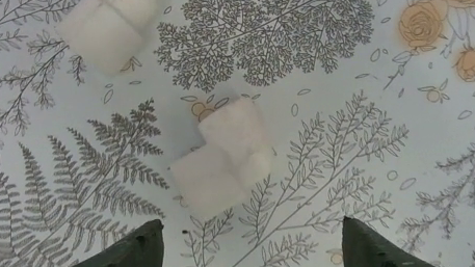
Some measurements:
How far does the hand need to go straight ahead to be even with the white stubby fitting at (x=96, y=31)? (Unit: meters)
0.108
Would you say the white stubby fitting at (x=96, y=31) is left or right of the gripper?
left
